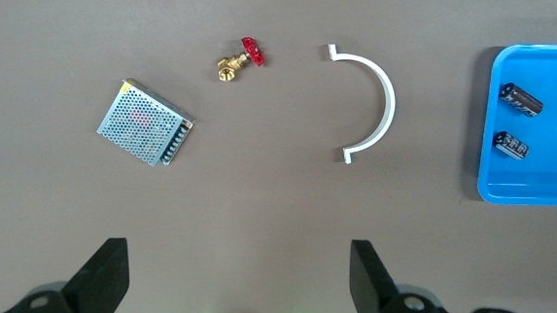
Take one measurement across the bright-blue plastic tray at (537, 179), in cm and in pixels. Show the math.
Physical size ≈ 26.4 cm
Edges: (524, 45), (524, 204)
Size in pixels = 204 - 45 = 159 px
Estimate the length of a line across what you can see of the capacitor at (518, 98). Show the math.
Physical size ≈ 7.2 cm
Edges: (501, 87), (539, 112)
Size in pixels = √((539 - 501)² + (112 - 87)²) = 45 px
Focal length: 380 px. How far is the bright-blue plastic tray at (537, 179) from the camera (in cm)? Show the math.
Depth = focal length · physical size / size in pixels = 380 · 26.4 / 159 = 63.1 cm
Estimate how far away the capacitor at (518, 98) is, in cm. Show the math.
Depth = focal length · physical size / size in pixels = 380 · 7.2 / 45 = 60.8 cm
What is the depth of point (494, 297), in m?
0.69
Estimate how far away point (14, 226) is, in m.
0.68
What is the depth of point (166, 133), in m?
0.62
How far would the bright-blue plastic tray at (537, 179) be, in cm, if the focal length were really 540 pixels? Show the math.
Depth = focal length · physical size / size in pixels = 540 · 26.4 / 159 = 89.7 cm
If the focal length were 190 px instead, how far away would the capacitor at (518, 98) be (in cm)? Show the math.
Depth = focal length · physical size / size in pixels = 190 · 7.2 / 45 = 30.4 cm
